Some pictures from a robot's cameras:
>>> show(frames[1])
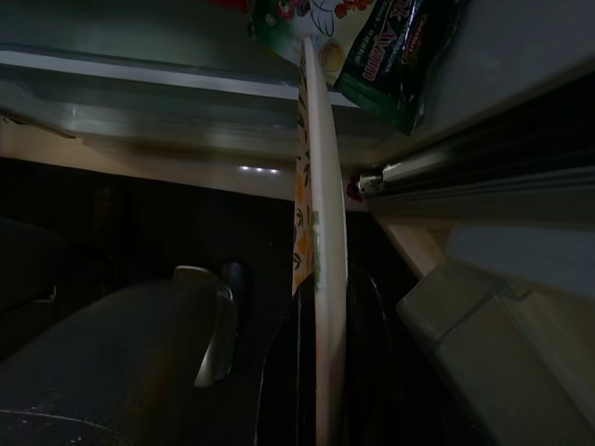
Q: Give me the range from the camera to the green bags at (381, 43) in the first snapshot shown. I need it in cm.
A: Roughly 31.3 cm.
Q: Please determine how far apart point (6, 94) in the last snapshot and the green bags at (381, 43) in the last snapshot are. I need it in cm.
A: Roughly 53.8 cm.
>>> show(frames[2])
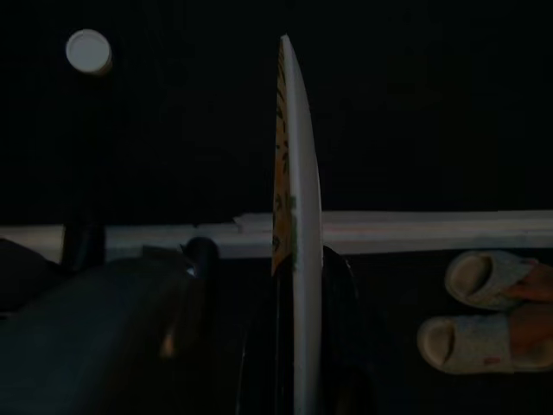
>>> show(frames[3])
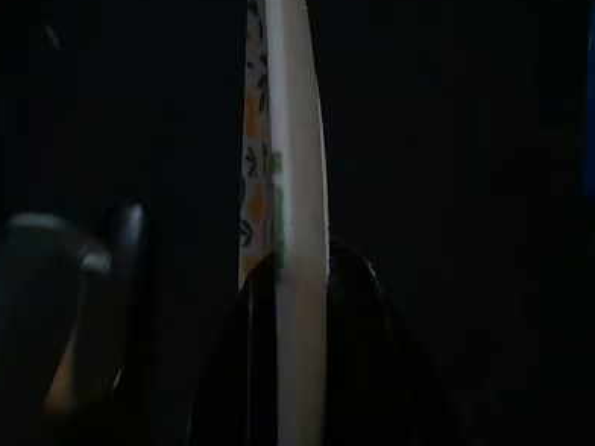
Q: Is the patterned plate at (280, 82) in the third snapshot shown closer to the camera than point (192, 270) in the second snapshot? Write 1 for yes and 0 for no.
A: 1
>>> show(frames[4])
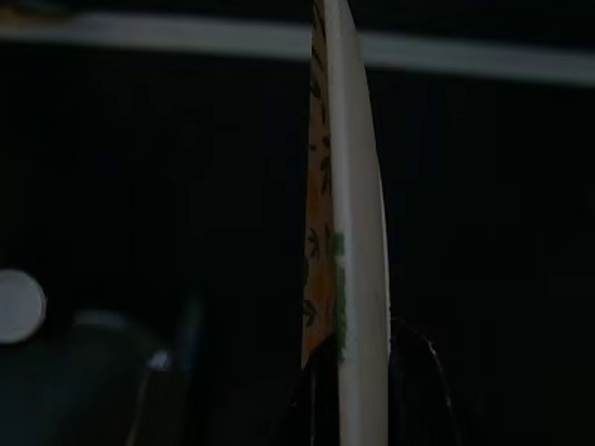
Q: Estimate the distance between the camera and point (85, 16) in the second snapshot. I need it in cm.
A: Roughly 60.0 cm.
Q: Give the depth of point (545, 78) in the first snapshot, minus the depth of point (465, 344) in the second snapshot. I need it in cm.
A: -40.1 cm.
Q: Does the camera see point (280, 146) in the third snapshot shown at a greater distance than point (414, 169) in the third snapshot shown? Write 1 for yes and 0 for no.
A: 0
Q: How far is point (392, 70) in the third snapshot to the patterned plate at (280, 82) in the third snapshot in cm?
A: Roughly 56.9 cm.
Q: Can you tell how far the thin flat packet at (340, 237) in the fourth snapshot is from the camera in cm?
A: Roughly 7.6 cm.
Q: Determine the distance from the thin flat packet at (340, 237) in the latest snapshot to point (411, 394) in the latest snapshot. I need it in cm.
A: Roughly 2.2 cm.
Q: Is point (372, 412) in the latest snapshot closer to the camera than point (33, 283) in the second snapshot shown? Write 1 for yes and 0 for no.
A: 1
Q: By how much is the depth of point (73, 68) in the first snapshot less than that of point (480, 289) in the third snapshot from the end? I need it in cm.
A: 17.9 cm.
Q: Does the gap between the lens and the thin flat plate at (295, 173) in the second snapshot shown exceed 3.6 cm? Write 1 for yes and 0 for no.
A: 1
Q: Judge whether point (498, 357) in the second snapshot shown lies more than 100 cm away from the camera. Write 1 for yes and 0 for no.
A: 0
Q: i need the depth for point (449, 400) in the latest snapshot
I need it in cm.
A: Roughly 7.5 cm.
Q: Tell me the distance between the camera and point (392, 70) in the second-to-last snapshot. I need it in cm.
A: Roughly 62.5 cm.
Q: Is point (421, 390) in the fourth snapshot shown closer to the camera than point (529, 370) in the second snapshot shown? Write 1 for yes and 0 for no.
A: 1
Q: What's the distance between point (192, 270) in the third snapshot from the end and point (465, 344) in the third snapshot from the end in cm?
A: Roughly 49.0 cm.
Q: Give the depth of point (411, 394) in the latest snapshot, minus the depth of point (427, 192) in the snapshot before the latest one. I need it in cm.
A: -55.6 cm.
